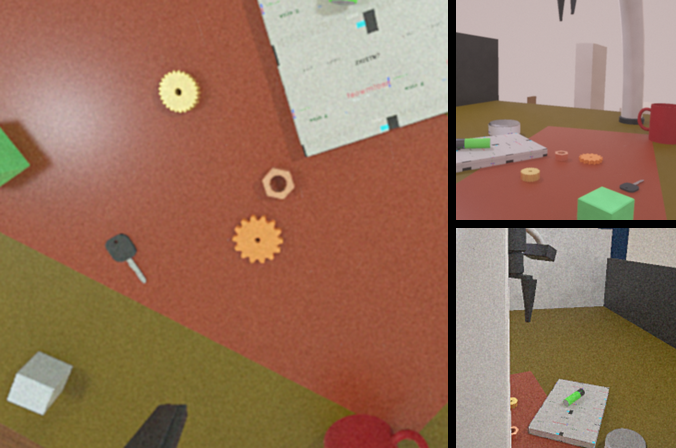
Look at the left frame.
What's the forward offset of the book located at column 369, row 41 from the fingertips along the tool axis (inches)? The book located at column 369, row 41 is 10.7 in ahead.
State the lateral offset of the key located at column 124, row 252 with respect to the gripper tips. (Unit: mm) Should be 183 mm left.
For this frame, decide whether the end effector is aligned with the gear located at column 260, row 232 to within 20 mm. No.
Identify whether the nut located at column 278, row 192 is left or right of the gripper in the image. Left!
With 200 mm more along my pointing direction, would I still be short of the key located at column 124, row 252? Yes.
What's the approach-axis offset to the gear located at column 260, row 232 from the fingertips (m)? That'd be 0.280 m.
